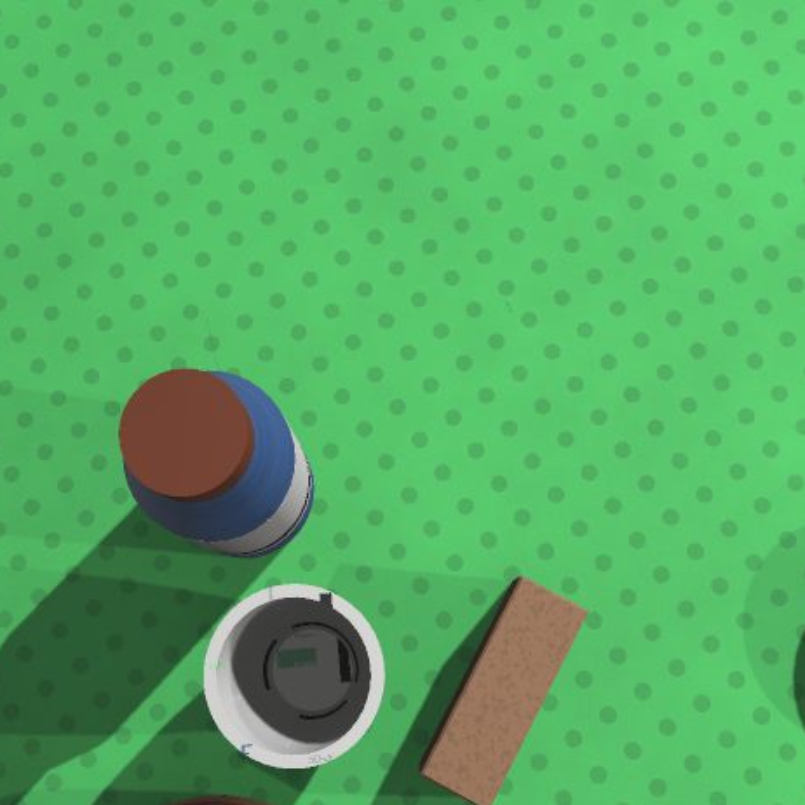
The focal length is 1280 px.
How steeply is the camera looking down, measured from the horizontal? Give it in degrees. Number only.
79

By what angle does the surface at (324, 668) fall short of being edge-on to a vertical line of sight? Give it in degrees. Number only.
90

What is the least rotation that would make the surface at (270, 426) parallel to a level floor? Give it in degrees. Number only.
69

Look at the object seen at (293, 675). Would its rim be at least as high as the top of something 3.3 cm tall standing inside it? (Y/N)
Y.

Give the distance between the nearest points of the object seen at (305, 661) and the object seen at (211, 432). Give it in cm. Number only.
1.5

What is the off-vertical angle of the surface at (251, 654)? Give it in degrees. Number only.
10

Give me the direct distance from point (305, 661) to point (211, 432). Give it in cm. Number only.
12.2

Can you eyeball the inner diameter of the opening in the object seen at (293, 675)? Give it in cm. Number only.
4.0

